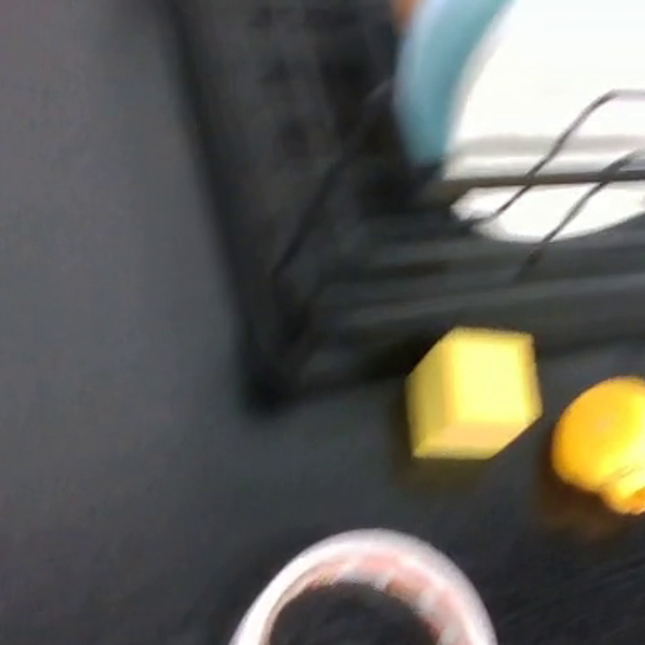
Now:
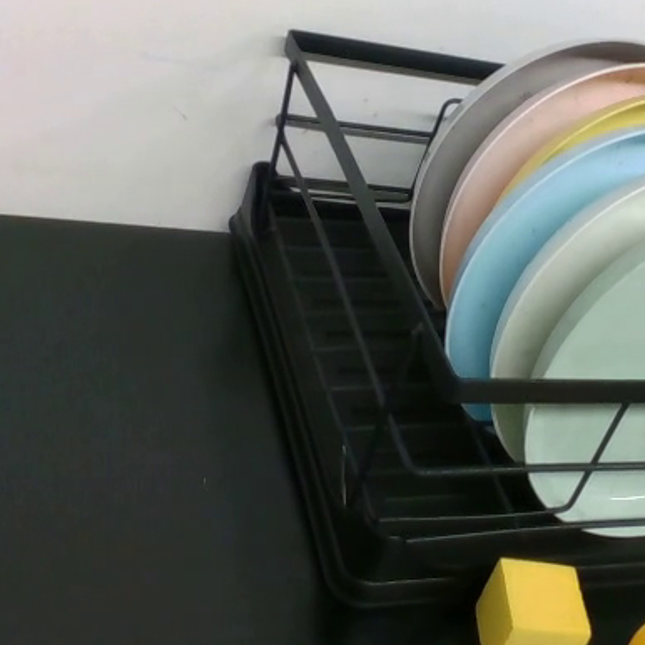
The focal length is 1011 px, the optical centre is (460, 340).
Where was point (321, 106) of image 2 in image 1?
out of view
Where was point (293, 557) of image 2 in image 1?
[212, 326]
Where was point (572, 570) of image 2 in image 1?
[518, 347]
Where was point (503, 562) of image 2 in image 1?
[448, 339]
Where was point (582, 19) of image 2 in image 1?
out of view
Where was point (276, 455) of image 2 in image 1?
[184, 196]
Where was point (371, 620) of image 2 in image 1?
[302, 399]
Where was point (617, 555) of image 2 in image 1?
[561, 315]
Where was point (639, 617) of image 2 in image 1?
[578, 380]
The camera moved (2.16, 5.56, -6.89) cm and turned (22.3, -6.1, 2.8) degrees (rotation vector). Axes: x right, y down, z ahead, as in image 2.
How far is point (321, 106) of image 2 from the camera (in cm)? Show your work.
Match in image 1: out of view, so can't triangulate
Depth by eye: about 52.4 cm
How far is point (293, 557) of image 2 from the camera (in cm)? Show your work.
Match in image 1: (212, 326)
Lens distortion: small
Without the rotation = (212, 326) rotated by (-22.3, 6.1, -2.8) degrees = (320, 745)
Disparity in y = 745 - 557 = 188 px
Pixels from centre = 745 - 340 = 405 px
Depth = (focal length * move down - pixels from centre * move ahead) / disparity = (1011 * 5.56 - 405 * (-6.89)) / 188 = (5621.16 - (-2790.45)) / 188 = 8411.61 / 188 = 44.7 cm
